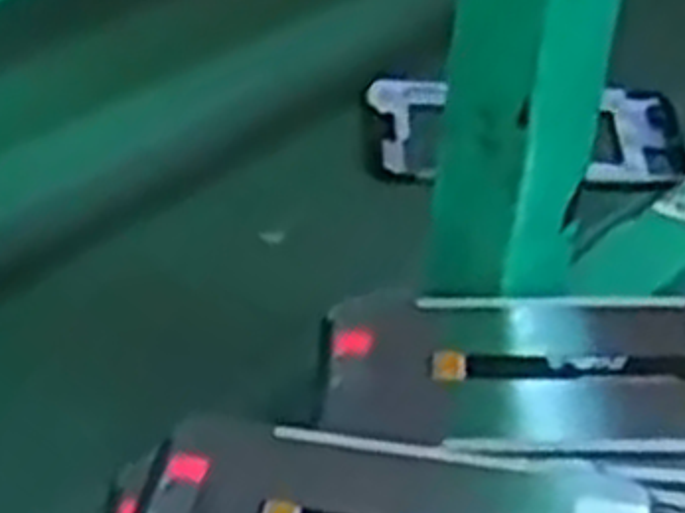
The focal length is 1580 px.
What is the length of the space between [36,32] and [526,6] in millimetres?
421

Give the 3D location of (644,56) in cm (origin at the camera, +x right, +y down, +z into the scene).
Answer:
(16.1, -10.7, 83.7)

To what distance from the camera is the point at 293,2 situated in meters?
0.948

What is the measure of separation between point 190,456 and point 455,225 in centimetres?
13.7

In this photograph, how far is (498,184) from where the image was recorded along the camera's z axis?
0.568 metres

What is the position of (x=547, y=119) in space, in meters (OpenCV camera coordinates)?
(0.074, -0.049, 0.564)

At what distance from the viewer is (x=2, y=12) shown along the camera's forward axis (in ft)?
2.805

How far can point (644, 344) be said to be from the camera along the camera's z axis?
0.573m

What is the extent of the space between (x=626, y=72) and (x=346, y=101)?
0.153m

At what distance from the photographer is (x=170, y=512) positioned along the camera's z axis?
507 millimetres

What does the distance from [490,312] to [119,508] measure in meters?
0.160

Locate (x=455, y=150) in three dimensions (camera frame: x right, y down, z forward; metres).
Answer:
(0.041, -0.038, 0.570)

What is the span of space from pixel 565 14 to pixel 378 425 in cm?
15.3

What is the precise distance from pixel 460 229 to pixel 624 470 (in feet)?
0.365

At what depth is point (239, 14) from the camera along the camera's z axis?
941 millimetres

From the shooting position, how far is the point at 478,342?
1.905ft

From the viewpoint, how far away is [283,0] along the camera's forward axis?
37.12 inches

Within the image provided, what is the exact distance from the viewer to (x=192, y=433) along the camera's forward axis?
530mm
